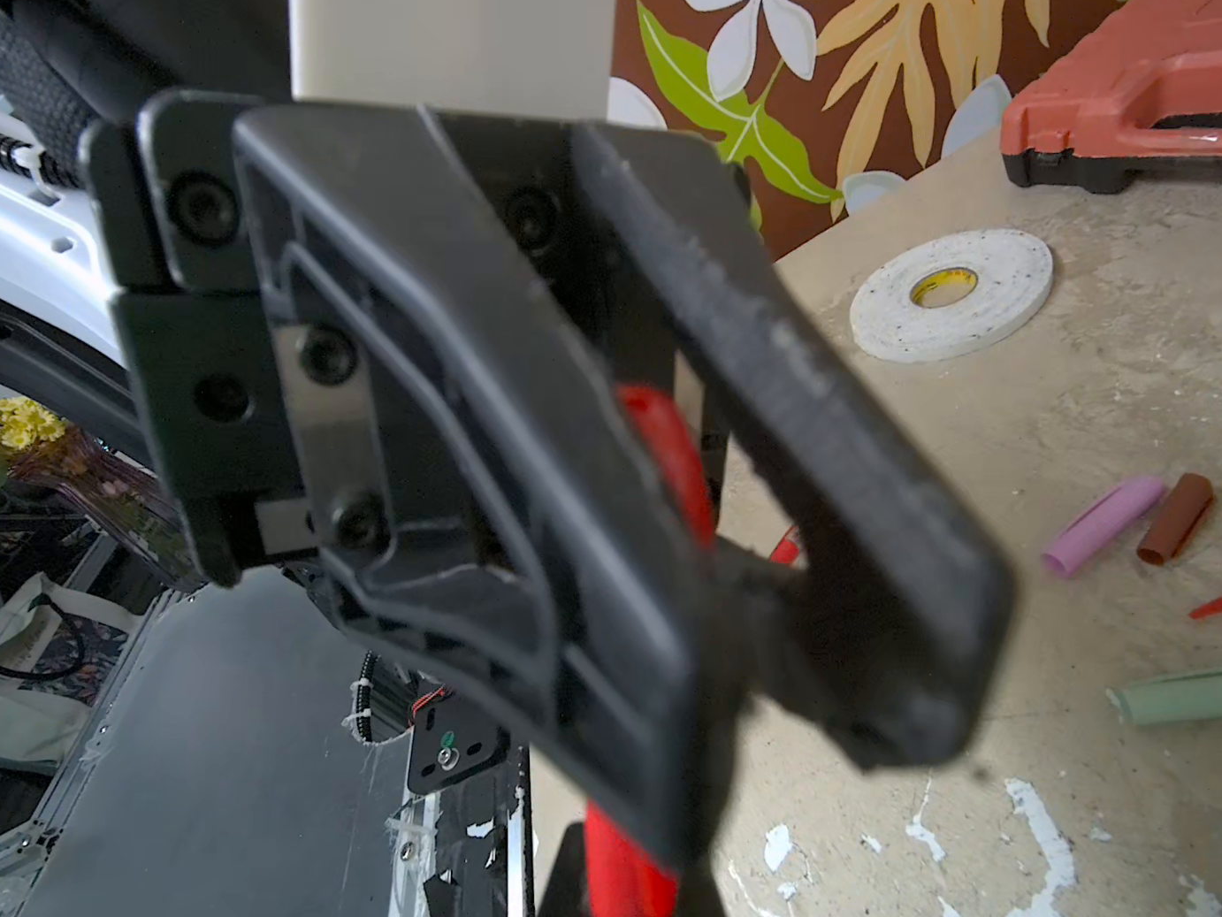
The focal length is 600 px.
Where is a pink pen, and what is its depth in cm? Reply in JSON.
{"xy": [1137, 492], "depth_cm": 26.4}
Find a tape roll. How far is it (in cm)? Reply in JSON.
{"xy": [996, 264], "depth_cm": 39.5}
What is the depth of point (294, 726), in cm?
48.1
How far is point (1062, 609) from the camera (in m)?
0.260
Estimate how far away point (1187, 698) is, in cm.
21.4
